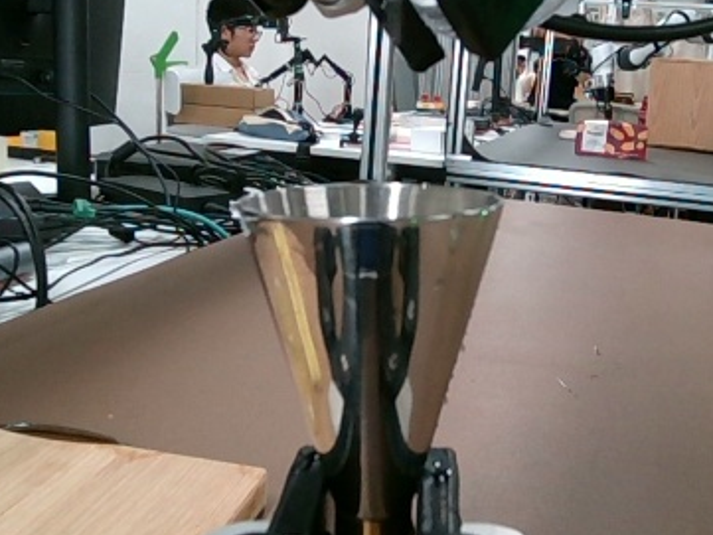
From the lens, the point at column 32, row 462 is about 0.382 m away.
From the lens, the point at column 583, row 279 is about 0.850 m away.
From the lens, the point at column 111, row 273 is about 0.784 m away.
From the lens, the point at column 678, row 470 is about 0.433 m away.
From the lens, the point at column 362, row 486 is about 0.126 m away.
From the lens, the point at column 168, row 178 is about 1.168 m away.
